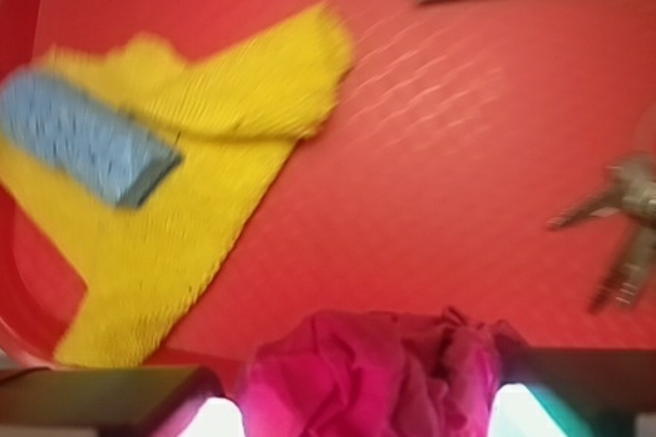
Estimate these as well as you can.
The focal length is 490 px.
<question>What depth would a depth sensor at the camera report for the yellow cloth?</question>
<answer>18.6 cm.</answer>
<question>Between the blue sponge at [43, 113] and the yellow cloth at [235, 110], how far is it?</question>
<answer>7.0 cm.</answer>
<question>What's the biggest dimension of the blue sponge at [43, 113]?</question>
<answer>6.6 cm.</answer>
